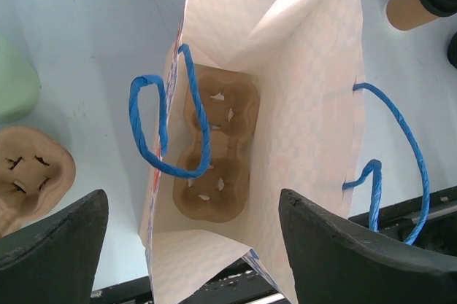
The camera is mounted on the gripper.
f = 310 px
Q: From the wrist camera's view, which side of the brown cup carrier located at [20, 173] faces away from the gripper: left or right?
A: left
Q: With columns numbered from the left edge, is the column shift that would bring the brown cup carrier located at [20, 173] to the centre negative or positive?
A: positive
